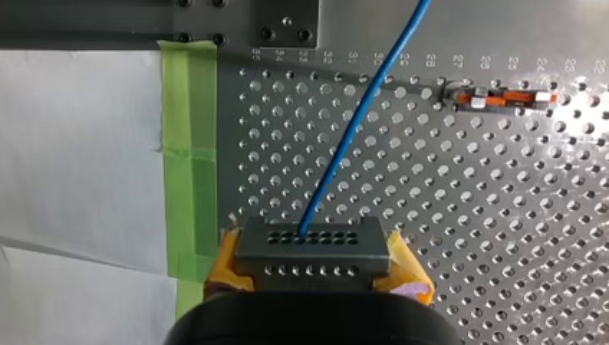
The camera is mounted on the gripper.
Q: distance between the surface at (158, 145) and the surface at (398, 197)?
Roughly 21.8 cm in a straight line.
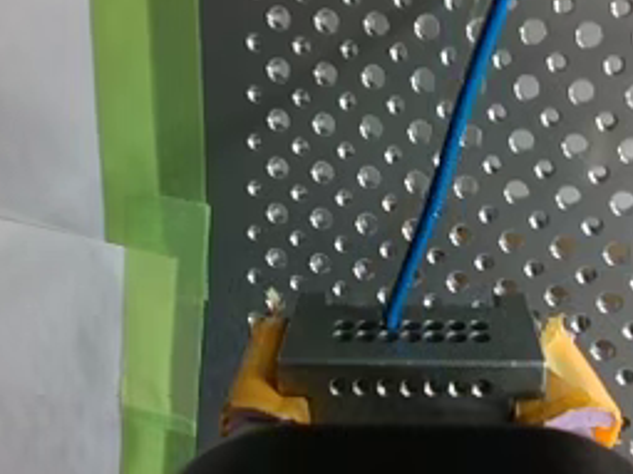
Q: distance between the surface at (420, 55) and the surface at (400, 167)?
Roughly 4.4 cm in a straight line.
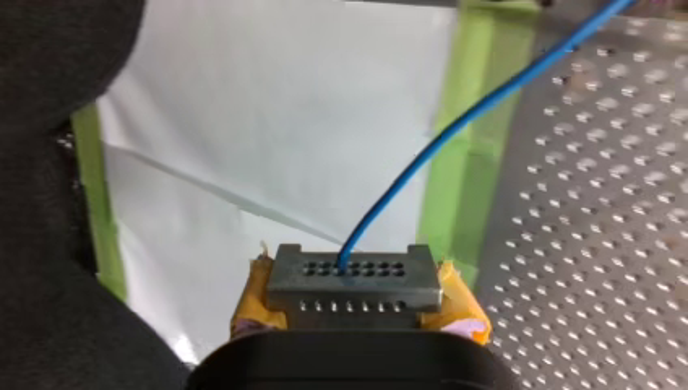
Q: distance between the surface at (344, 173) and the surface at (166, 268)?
Roughly 29.5 cm in a straight line.
